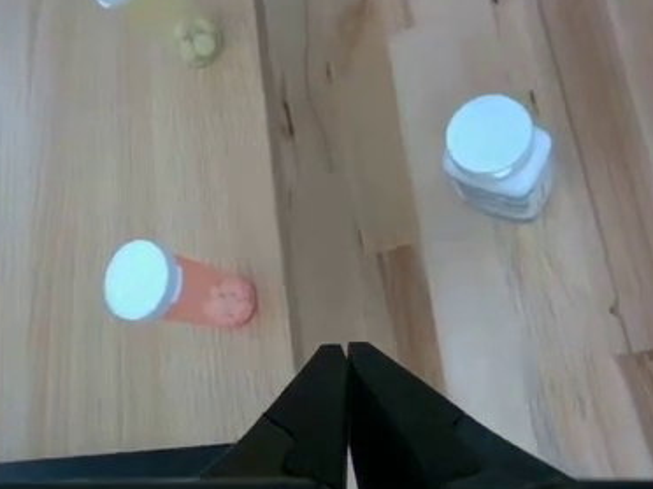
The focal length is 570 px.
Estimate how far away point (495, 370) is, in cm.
32.6
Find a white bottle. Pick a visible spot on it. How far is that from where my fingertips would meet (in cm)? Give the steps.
Where the fingertips would meet: at (342, 370), depth ~ 11.0 cm
White bottle: at (497, 153), depth ~ 26.5 cm
Ahead = object depth - fingertip depth = 26.5 - 11.0 = 15.5 cm
Right of the fingertips ~ 8.7 cm
Down from the fingertips ~ -7.4 cm
Distance = sqrt(ahead**2 + right**2 + down**2) = sqrt(15.5**2 + 8.7**2 + (-7.4)**2) = 19.3 cm
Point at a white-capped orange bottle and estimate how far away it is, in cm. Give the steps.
Location: (162, 284)
Edges: (178, 320), (182, 257)
Size in pixels = sqrt((182 - 178)**2 + (320 - 257)**2) = 63 px
Physical size ~ 2.1 cm
Depth = focal length * physical size / size in pixels = 570 * 2.1 / 63 = 19.0 cm
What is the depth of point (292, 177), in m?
0.408
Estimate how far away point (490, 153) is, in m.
0.266
